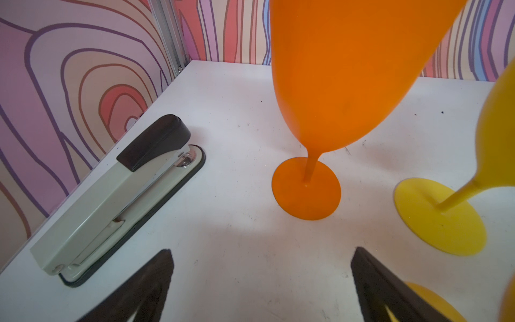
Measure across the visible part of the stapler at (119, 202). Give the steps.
Real size ≈ 5.4 cm
Edge pixels: (97, 180), (141, 225)
Size in pixels = sqrt((141 - 97)^2 + (225 - 180)^2) = 63 px
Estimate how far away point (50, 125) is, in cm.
22.6
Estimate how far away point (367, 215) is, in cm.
17.9
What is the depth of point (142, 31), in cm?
34.0
